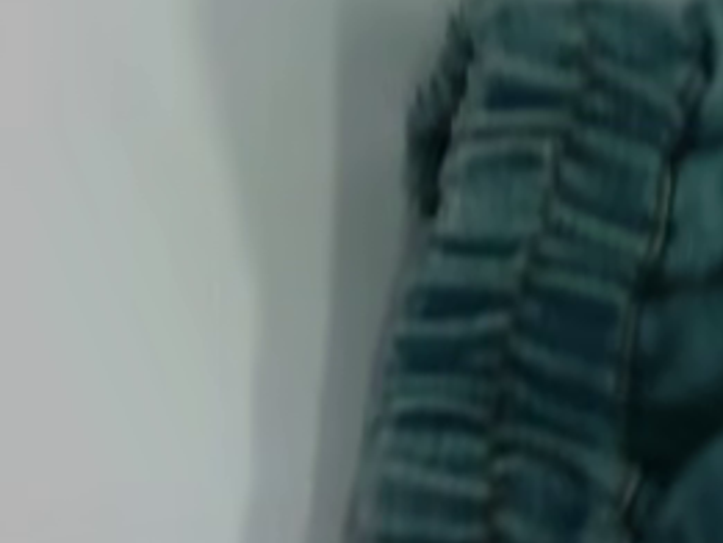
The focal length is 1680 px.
If you measured straight from the spot at (283,12) to the spot at (76,275) with a ruler, what would you get (centimeters)? approx. 5.8 centimetres
So how far away from us is the spot at (328,162) in this picture (centimeters)? approx. 26.6 centimetres
camera to the spot at (488,389) distance pls
Use centimeters. approx. 24.9 centimetres
